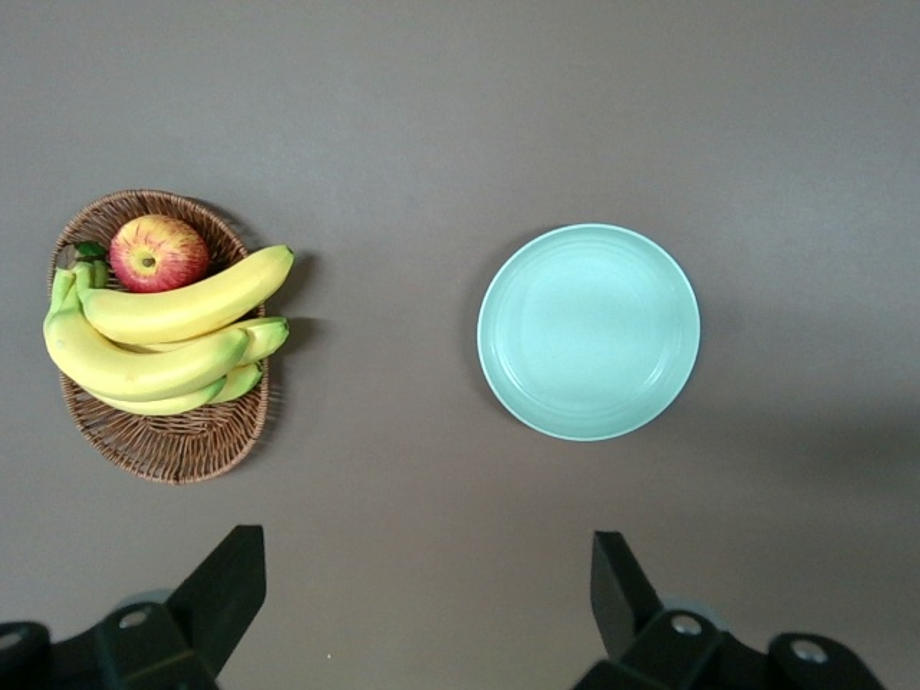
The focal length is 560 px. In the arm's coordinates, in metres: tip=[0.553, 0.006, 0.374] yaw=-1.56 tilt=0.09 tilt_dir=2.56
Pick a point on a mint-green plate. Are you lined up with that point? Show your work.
Mint-green plate: at (590, 334)
Spot straight below the gripper: (474, 350)
Gap right in the picture: about 0.108 m
Gap up in the picture: about 0.015 m
Picture right, in the arm's axes = (cos(yaw), sin(yaw)) = (cos(-1.56), sin(-1.56)) = (0.011, -1.000)
Picture up, in the arm's axes = (-sin(yaw), cos(yaw)) = (1.000, 0.011)
Move = gap right * picture right + gap up * picture up = 0.108 * (0.011, -1.000) + 0.015 * (1.000, 0.011) = (0.016, -0.108) m
Target = tip + move = (0.553, 0.006) + (0.016, -0.108) = (0.569, -0.102) m
Distance to move = sqrt(0.016^2 + (-0.108)^2) = 0.109 m
Lined up (within 0.02 m)? 0.109 >= 0.02, so no
